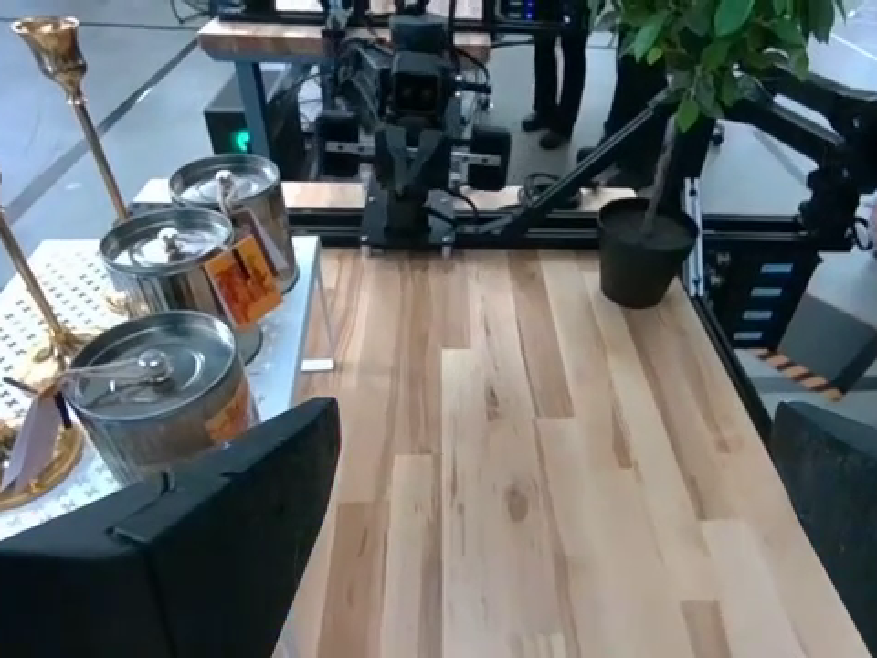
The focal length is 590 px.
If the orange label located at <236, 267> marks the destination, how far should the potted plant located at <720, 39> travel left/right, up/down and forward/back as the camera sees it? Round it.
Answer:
Left: 35 centimetres, down: 22 centimetres and back: 15 centimetres
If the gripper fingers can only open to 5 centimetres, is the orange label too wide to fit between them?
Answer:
No
